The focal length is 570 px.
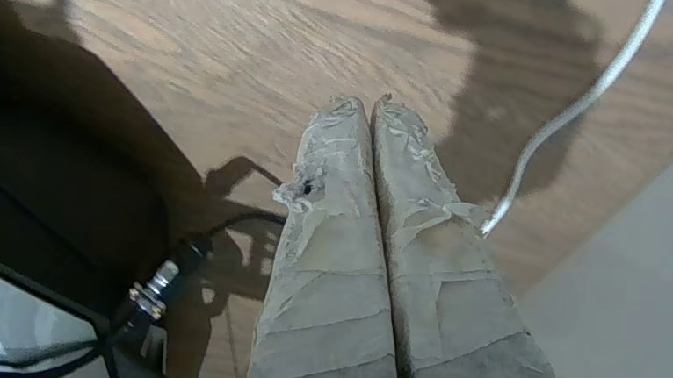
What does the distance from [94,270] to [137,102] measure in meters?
0.200

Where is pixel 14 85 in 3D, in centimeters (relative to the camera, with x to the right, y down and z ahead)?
(-31.8, -10.2, 54.5)

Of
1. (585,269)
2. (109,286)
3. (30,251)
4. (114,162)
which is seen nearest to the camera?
(30,251)

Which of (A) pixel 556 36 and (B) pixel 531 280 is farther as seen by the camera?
(B) pixel 531 280

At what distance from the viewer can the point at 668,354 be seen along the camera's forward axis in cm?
53.2

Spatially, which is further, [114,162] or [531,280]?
[531,280]

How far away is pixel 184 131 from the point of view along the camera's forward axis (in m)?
0.581

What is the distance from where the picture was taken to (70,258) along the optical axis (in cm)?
40.6

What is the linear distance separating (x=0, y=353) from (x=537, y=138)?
0.497 meters

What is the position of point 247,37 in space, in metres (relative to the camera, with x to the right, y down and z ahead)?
(-0.080, -0.137, 0.503)

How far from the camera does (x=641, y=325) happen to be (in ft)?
1.860

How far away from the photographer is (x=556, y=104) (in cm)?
54.2

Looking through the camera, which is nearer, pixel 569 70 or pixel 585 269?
pixel 569 70

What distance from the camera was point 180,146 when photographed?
59.5 cm

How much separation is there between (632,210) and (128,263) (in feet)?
1.677

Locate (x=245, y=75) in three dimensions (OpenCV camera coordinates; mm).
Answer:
(-86, -108, 532)

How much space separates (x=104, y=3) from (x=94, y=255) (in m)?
0.222

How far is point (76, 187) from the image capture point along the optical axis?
0.458m

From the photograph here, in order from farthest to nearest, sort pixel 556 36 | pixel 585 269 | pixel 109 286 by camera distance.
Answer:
pixel 585 269, pixel 556 36, pixel 109 286

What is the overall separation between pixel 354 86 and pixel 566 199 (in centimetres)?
27.3

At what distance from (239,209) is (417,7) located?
1.024 ft

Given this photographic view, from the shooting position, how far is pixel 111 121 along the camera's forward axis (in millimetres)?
574

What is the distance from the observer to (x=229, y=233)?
0.687 m
